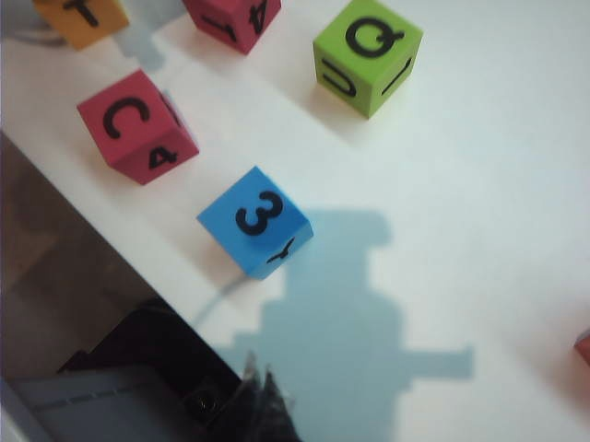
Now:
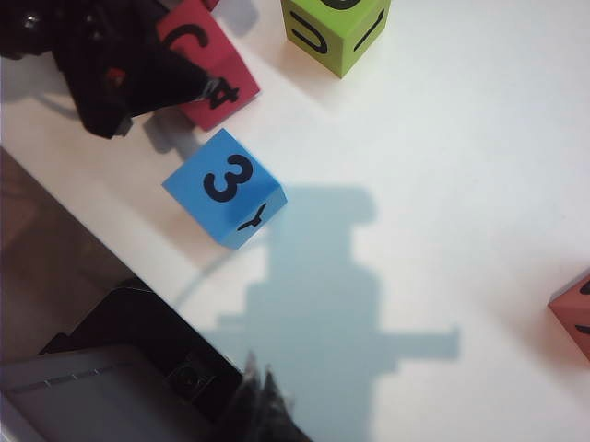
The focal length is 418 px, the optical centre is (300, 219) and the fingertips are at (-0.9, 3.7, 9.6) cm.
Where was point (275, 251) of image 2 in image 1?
[295, 275]
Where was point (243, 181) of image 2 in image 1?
[273, 217]
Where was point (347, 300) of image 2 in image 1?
[365, 324]
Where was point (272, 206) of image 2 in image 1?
[300, 240]
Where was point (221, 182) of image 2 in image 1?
[252, 217]
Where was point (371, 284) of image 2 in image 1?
[388, 309]
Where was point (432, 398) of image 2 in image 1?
[447, 422]
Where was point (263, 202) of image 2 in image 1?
[291, 236]
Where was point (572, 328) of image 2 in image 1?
out of view
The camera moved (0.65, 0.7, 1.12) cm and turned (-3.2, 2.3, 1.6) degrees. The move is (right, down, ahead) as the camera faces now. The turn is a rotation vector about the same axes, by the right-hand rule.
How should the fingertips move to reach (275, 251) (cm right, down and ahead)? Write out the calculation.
In image 1: (295, 275)
Lens distortion: small
With the camera's turn undone = (295, 275) rotated by (3.2, -2.3, -1.6) degrees = (280, 252)
Parallax in x = 280 - 275 = 5 px, too small to triangulate
Estimated depth ≈ 28.8 cm
Right of the camera = (x - centre x) × depth / focal length = (275 - 300) × 28.8 / 418 = -1.7 cm
Down from the camera = (y - centre y) × depth / focal length = (251 - 219) × 28.8 / 418 = 2.2 cm
From the fingertips = (right, down, depth) - fingertips = (-1.7, 2.2, 28.8) - (-0.9, 3.7, 9.6) = (-0.8, -1.5, 19.2) cm
Between the fingers? no
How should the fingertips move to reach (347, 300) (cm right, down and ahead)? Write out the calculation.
In image 1: (365, 324)
Lens distortion: small
With the camera's turn undone = (365, 324) rotated by (3.2, -2.3, -1.6) degrees = (350, 297)
Parallax in x = 350 - 347 = 3 px, too small to triangulate
Estimated depth ≈ 28.2 cm
Right of the camera = (x - centre x) × depth / focal length = (347 - 300) × 28.2 / 418 = 3.2 cm
Down from the camera = (y - centre y) × depth / focal length = (300 - 219) × 28.2 / 418 = 5.5 cm
From the fingertips = (right, down, depth) - fingertips = (3.2, 5.5, 28.2) - (-0.9, 3.7, 9.6) = (4.1, 1.8, 18.6) cm
Between the fingers? no
